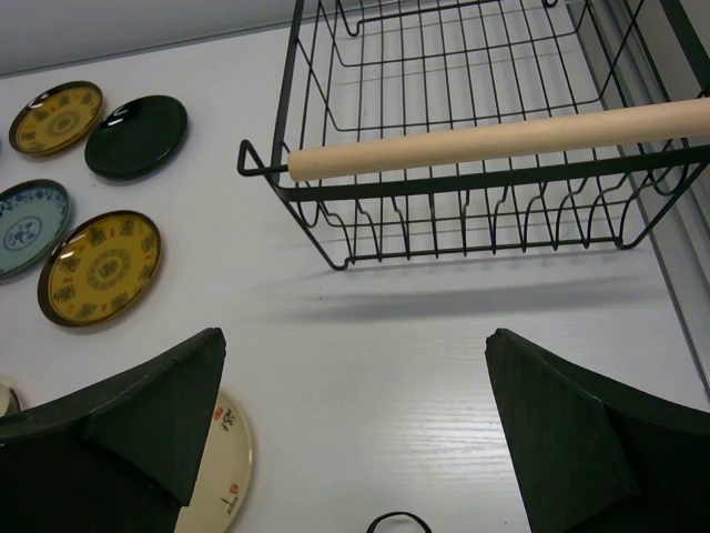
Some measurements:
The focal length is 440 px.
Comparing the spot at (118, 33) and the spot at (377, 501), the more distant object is the spot at (118, 33).
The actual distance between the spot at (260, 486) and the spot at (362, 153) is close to 0.282 m.
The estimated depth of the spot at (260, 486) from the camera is 0.359 m.
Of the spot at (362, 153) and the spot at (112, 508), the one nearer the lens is the spot at (112, 508).
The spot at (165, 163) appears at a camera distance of 0.570 m.
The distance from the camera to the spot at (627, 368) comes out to 0.349 m.
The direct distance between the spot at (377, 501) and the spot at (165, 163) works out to 0.480 m.
